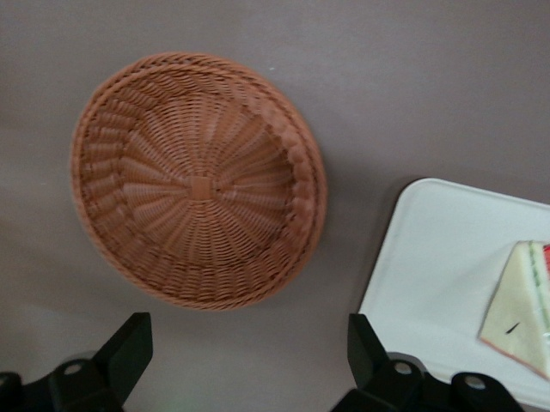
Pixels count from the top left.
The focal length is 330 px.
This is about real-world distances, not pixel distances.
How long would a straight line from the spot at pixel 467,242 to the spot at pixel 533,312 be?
about 12.8 cm
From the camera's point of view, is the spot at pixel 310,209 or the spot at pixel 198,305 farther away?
the spot at pixel 198,305
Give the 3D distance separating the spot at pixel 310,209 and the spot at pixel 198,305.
about 18.8 cm
